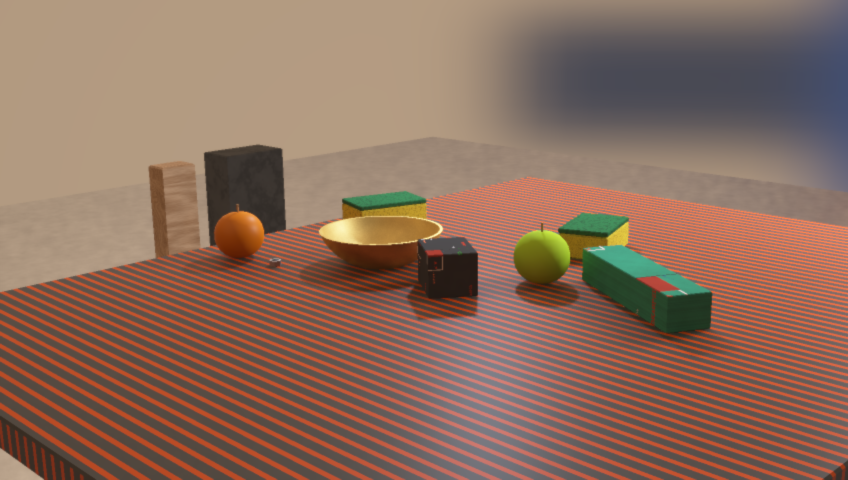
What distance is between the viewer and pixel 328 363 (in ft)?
2.984

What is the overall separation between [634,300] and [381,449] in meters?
0.385

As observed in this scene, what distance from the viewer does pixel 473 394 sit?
0.837m

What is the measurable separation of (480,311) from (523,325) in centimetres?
6.0

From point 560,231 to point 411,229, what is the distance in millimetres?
183

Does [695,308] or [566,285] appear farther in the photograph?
[566,285]

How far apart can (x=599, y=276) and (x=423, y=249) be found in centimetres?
18.9

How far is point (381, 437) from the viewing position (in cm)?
76.1

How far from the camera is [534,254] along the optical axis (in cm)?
110.8

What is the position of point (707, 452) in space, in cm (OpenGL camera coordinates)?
(19.9, -14.9, -73.0)

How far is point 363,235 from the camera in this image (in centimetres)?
128.0

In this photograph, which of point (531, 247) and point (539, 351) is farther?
point (531, 247)

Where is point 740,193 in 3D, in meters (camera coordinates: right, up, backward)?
(1.677, 0.246, -5.499)

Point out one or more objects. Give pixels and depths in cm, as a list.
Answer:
- bowl (378, 235): 128.4 cm

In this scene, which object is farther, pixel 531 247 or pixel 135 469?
pixel 531 247

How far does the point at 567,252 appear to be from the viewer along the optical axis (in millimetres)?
1121

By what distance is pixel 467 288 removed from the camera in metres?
1.092

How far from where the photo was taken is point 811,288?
3.629 ft
